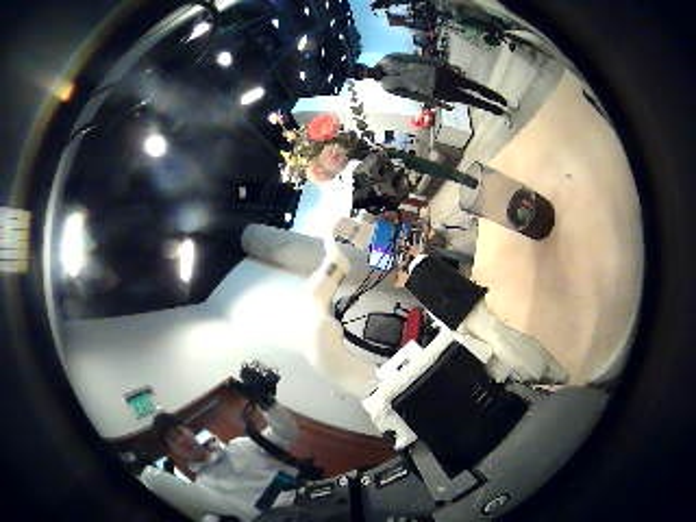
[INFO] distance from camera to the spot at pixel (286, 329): 189 centimeters
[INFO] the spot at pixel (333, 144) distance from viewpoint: 34 centimeters
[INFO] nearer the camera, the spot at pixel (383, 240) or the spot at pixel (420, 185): the spot at pixel (383, 240)
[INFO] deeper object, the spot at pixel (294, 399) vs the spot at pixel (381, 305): the spot at pixel (381, 305)
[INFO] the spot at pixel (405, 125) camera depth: 260 centimeters
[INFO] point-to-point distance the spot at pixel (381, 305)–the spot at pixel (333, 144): 240 centimeters
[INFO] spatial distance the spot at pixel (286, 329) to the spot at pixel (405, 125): 413 centimeters
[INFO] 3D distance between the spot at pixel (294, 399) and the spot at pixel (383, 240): 192 centimeters
